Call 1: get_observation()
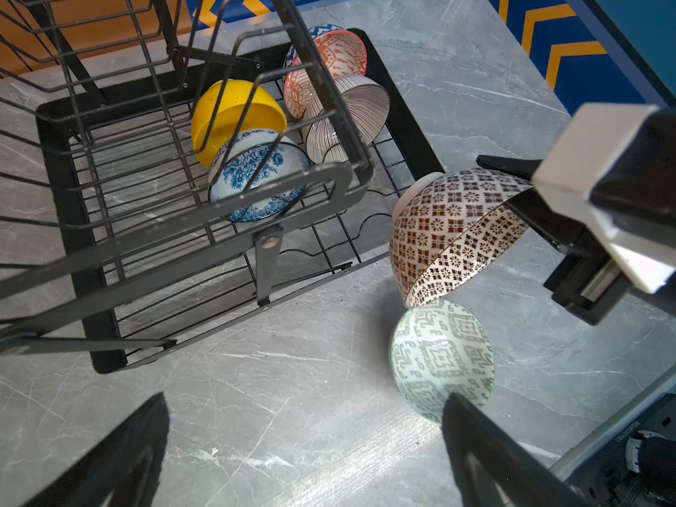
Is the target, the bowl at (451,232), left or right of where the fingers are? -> right
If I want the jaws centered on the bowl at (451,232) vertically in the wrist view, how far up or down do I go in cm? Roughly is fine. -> 2 cm up
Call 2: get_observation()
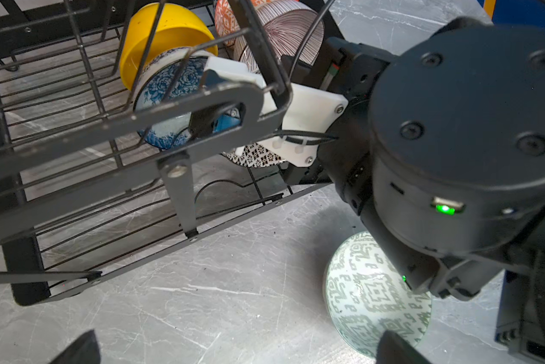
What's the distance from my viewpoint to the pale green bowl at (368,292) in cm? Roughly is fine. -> 35 cm
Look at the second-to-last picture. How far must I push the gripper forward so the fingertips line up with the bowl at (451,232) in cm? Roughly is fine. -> 9 cm
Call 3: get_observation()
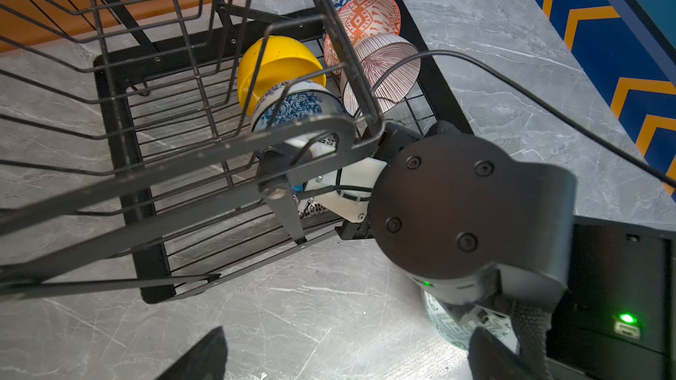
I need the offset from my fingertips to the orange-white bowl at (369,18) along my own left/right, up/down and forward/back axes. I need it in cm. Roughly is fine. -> 3 cm to the right, then 14 cm up, then 34 cm forward
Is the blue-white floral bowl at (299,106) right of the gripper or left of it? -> left
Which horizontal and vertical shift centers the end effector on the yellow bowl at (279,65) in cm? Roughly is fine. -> 7 cm to the left, then 9 cm up
